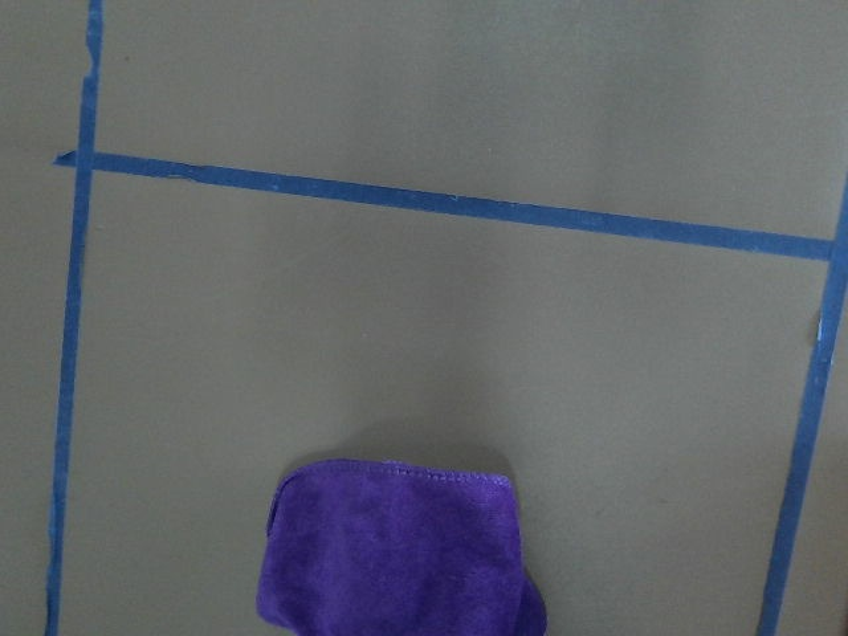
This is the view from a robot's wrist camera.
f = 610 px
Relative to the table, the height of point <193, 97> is 0 inches.
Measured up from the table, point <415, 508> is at 1 inch.
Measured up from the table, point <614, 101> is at 0 inches.
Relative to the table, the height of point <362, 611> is 1 inch.
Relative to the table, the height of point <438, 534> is 1 inch.
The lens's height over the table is 13 inches.
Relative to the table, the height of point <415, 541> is 1 inch.
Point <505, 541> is 1 inch above the table.
